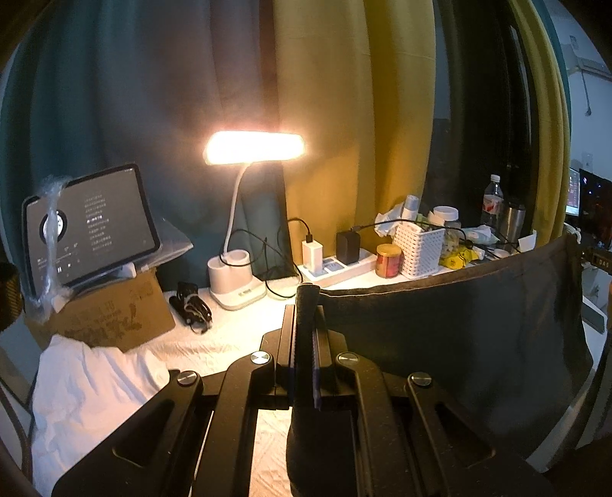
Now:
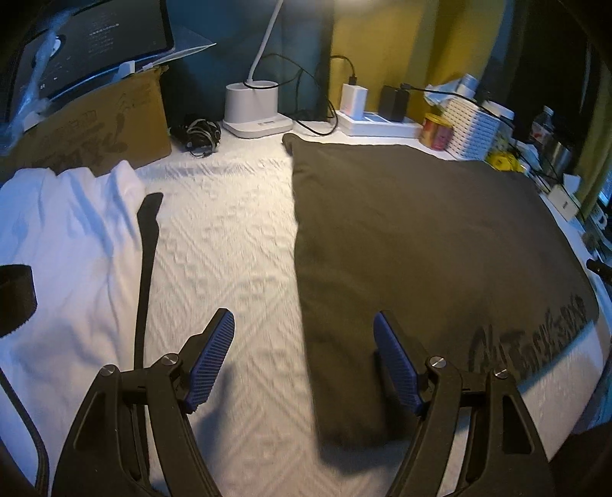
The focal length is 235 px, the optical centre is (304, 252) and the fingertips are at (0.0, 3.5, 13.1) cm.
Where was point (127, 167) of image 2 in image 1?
[151, 355]
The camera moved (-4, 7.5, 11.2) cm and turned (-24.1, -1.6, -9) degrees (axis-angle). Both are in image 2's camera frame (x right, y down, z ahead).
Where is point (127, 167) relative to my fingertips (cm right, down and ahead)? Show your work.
Match in image 1: (151, 355)
Lens distortion: too large to triangulate
Depth ≈ 16.7 cm
Right of the camera ≈ -17.0 cm
Down from the camera ≈ -8.2 cm
From the fingertips = (right, down, depth) - fingertips = (-17.0, -8.2, 16.7) - (0.0, 3.5, 13.1) = (-17.0, -11.7, 3.6) cm
Between the fingers? no
